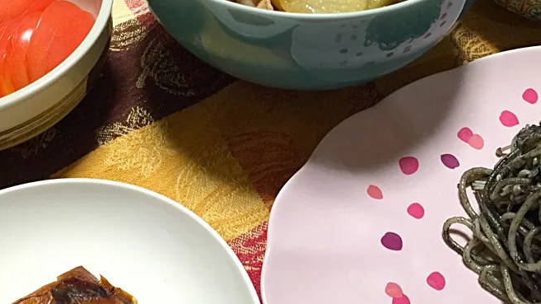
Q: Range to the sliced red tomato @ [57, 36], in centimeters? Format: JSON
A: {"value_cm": 43.8}
